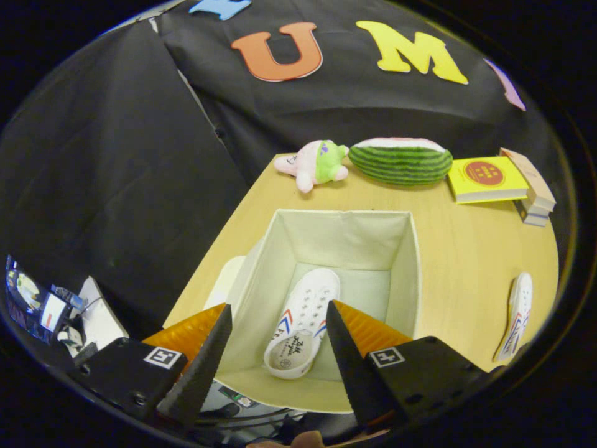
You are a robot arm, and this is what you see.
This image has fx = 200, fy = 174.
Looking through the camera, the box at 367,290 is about 32.5cm away.
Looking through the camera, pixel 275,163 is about 69.6cm away.
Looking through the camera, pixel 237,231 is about 52.2cm away.
